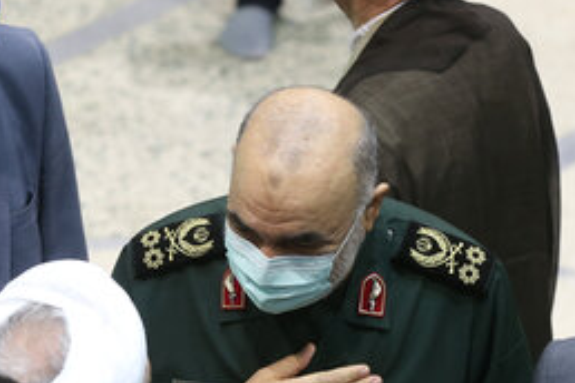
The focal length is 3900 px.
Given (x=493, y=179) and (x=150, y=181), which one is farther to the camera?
(x=150, y=181)

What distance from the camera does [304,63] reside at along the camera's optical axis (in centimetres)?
1347

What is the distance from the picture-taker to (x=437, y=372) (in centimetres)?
623

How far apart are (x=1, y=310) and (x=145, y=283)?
829mm

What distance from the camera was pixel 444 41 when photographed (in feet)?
23.7

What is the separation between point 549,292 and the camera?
25.4 ft

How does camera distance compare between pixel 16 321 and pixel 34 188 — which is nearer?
pixel 16 321

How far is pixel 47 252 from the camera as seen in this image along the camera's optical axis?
7384mm

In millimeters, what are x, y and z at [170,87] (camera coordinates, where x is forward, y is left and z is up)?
(13299, 398, 353)

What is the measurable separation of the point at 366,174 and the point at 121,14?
8.18 metres

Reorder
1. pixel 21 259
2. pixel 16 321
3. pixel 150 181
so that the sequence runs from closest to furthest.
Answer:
pixel 16 321 → pixel 21 259 → pixel 150 181

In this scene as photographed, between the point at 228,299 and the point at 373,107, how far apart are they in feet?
2.56

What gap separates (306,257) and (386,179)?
0.90 m

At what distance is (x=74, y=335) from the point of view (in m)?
5.48

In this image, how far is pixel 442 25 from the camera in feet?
23.9

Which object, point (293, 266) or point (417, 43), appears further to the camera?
point (417, 43)

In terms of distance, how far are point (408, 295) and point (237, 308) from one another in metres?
0.28

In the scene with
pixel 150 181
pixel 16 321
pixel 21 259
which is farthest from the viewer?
pixel 150 181

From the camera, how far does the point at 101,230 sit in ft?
38.9

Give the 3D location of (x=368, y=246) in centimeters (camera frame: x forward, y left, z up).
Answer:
(626, -13, -9)

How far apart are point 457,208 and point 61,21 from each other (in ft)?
23.0

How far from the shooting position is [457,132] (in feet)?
23.2

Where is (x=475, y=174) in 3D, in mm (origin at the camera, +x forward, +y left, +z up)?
(7180, -346, 31)
